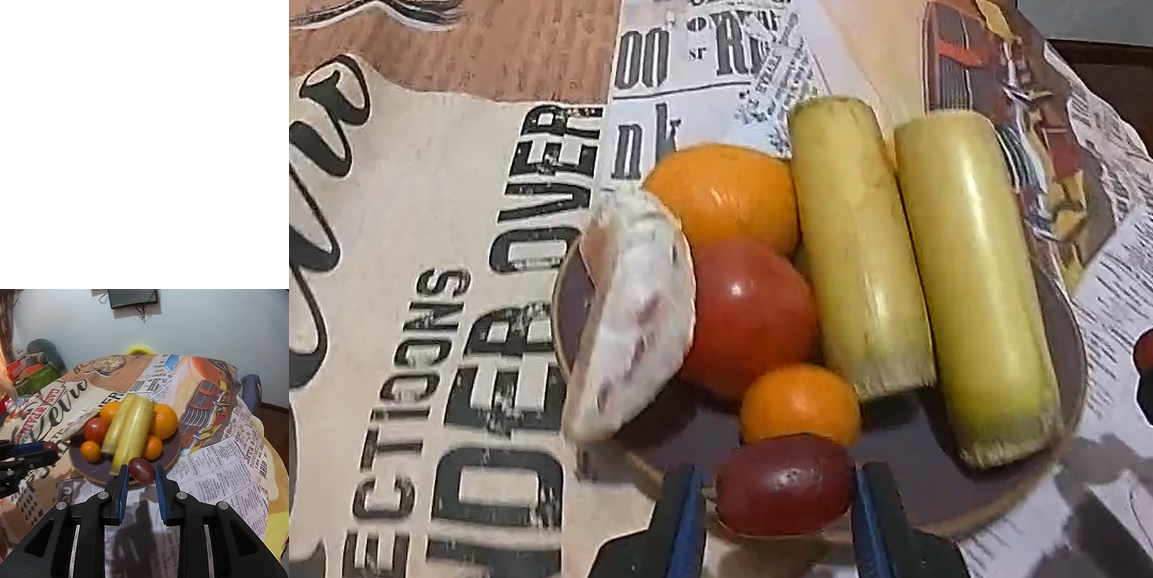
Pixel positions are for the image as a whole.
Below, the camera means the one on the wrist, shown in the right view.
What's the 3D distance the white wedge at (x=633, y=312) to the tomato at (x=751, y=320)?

roughly 4.0 centimeters

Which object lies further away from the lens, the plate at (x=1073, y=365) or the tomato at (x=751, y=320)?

The plate lies farther out.

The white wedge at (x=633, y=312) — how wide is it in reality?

It measures about 2.6 centimeters.

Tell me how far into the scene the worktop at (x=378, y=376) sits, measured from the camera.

Around 20.0 centimeters.

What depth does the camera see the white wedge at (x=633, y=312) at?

The depth is 15.9 centimeters.

